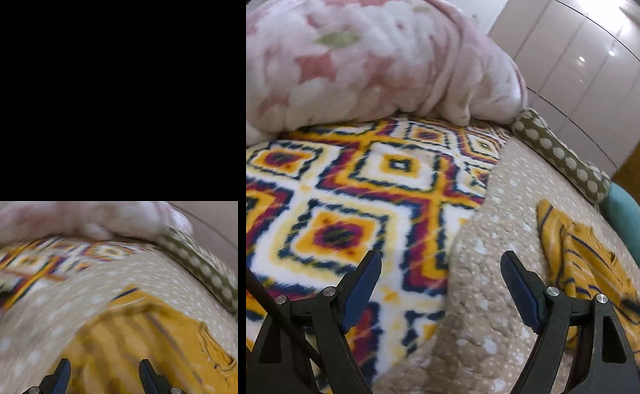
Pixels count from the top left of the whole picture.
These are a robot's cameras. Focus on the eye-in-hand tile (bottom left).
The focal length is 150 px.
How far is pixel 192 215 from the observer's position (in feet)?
5.456

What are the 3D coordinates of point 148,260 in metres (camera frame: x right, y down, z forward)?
(0.093, -0.121, 0.462)

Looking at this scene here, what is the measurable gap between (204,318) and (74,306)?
0.321m

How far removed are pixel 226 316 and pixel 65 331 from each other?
1.588 feet

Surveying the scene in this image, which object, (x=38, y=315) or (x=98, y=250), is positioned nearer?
(x=38, y=315)

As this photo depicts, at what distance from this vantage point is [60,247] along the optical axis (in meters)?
0.346

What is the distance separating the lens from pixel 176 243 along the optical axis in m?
0.515

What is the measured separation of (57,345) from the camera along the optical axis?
0.166 metres

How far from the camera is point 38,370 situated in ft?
0.438

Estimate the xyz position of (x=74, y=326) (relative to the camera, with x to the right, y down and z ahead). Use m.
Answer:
(-0.060, 0.039, 0.196)

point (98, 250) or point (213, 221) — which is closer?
point (98, 250)

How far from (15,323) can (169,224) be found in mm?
651

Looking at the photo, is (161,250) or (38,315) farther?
(161,250)

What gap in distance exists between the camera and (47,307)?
0.203 metres

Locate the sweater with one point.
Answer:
(155, 349)

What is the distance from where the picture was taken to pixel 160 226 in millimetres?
551

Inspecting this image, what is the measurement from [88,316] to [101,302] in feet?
0.125

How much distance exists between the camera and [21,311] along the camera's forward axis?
179 millimetres
